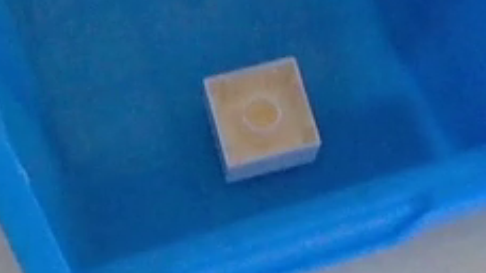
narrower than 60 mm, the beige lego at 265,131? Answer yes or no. Yes.
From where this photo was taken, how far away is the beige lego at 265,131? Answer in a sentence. Along the camera's viewing axis, the beige lego at 265,131 is 275 mm out.
